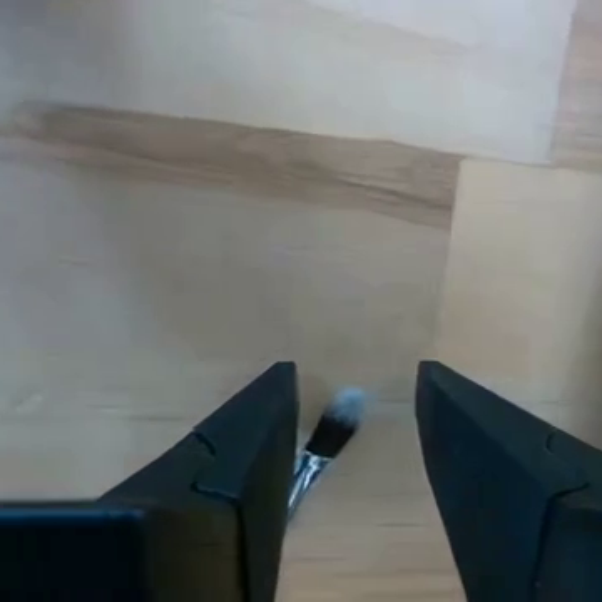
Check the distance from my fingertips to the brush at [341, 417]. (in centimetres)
The fingertips are 0.8 centimetres from the brush at [341, 417].

